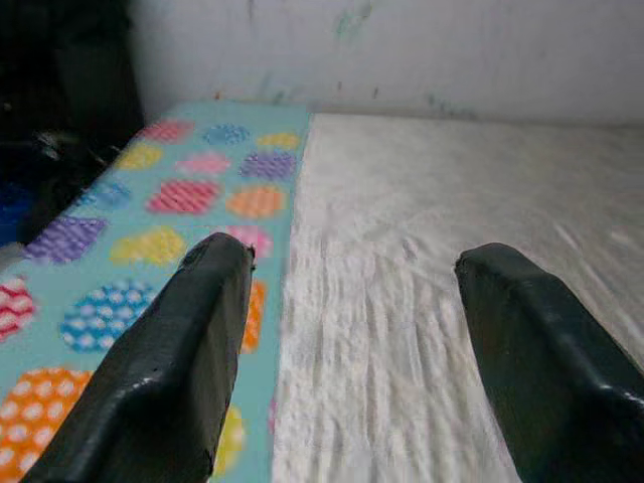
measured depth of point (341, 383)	20 in.
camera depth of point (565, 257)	29 in.
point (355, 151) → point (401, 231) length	15 in.
